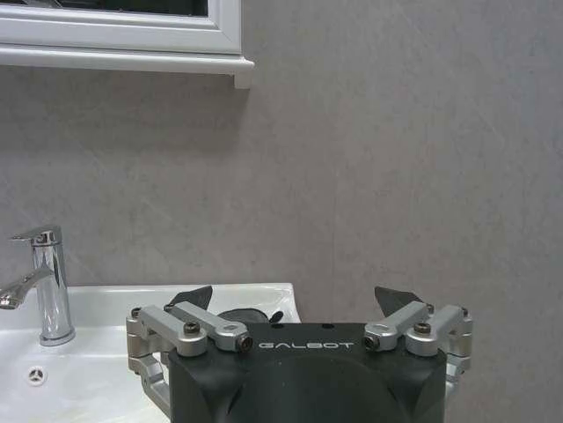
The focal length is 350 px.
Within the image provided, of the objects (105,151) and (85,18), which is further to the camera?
(105,151)

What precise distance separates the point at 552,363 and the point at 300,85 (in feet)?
2.535

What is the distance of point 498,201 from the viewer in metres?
0.657

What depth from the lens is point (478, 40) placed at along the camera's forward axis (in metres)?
0.611

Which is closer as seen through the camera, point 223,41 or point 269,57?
point 223,41

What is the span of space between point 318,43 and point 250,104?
157mm

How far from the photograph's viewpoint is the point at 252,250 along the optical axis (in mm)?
655

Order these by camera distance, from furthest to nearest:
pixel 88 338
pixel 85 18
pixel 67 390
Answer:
pixel 88 338, pixel 67 390, pixel 85 18

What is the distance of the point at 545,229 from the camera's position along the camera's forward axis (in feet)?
2.201

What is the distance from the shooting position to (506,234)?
0.668 m

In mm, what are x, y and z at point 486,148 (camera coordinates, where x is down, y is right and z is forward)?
(-124, 394, 640)

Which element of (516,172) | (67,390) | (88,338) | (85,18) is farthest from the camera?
(516,172)

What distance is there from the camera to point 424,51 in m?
0.605

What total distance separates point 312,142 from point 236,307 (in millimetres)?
329

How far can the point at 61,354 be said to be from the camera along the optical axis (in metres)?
0.523

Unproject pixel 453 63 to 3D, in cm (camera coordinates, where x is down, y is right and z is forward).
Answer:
(-27.1, 31.8, 61.3)

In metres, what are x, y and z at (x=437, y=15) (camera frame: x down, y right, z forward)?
(-0.350, 0.283, 0.599)

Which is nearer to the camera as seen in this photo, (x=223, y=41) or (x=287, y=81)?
(x=223, y=41)

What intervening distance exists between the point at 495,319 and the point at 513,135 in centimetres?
36.7

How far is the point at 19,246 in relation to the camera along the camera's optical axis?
607 mm

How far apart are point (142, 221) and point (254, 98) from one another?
29.9 cm

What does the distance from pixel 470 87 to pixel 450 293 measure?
15.46 inches

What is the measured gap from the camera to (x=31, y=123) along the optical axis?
23.03 inches
